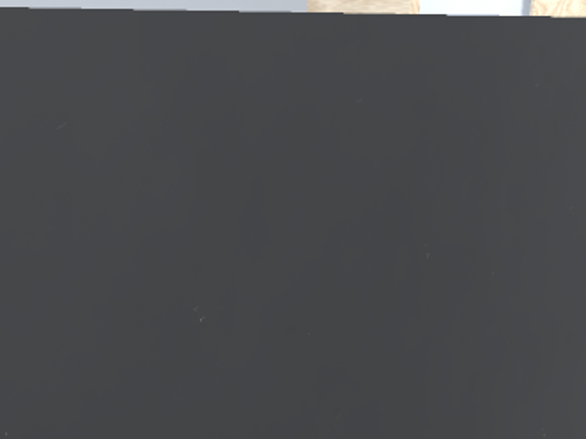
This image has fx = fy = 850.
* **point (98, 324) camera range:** 34.8 cm
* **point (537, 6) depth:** 97.5 cm
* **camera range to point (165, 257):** 36.8 cm
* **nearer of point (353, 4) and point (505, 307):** point (505, 307)
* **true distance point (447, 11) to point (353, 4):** 18.6 cm
